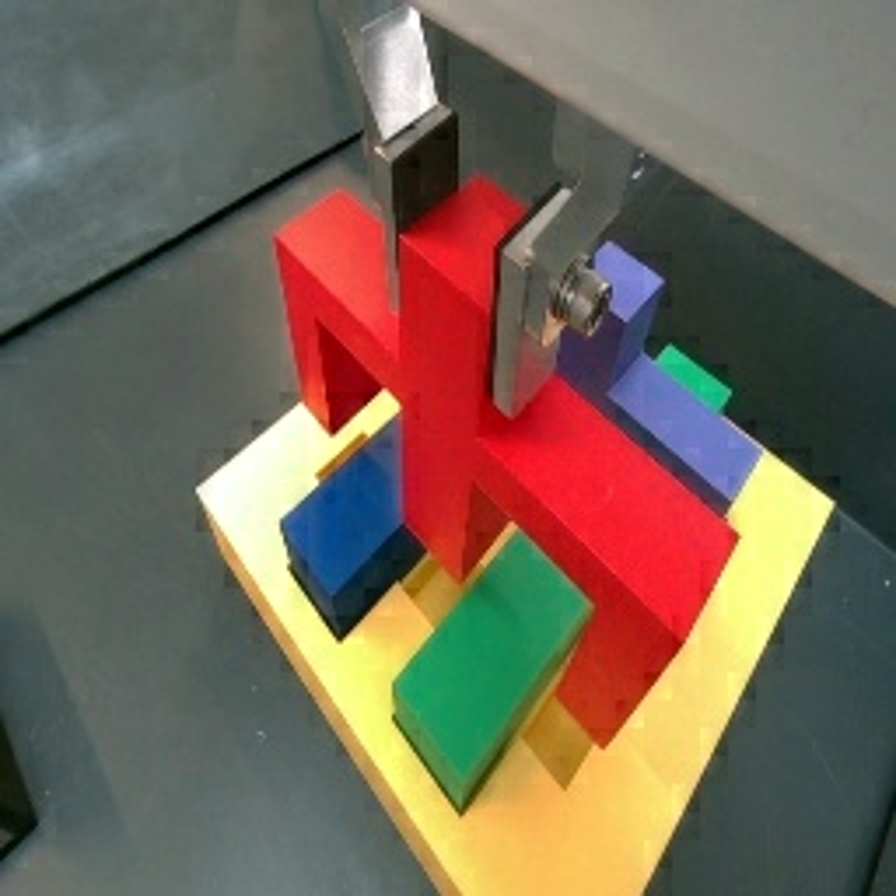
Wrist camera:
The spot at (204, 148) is 0.033 meters above the table.
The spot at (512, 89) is 0.082 meters above the table.
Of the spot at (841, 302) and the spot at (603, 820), the spot at (841, 302) is higher.
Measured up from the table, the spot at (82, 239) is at 0.024 meters.
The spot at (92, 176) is 0.043 meters above the table.
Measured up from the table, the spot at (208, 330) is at 0.000 meters.
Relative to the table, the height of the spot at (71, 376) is 0.000 meters.
